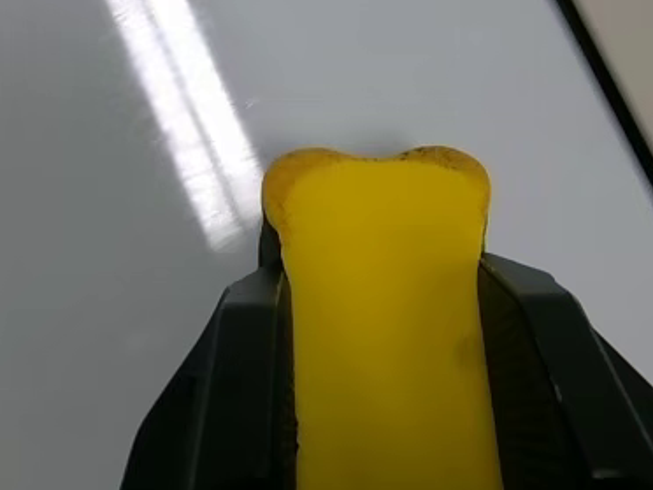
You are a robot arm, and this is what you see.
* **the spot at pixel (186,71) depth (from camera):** 4.8 inches.
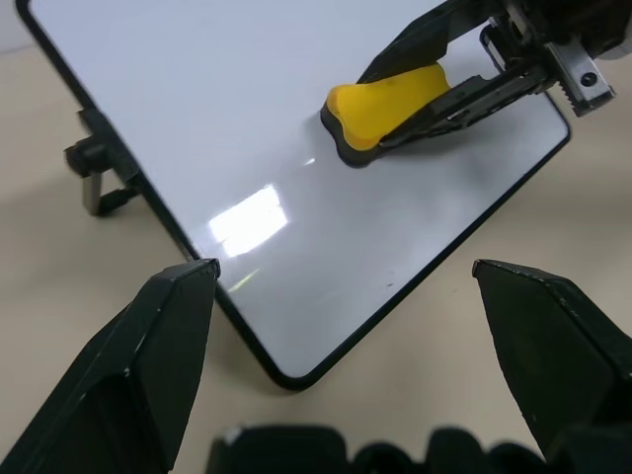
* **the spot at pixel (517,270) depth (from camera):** 3.4 inches.
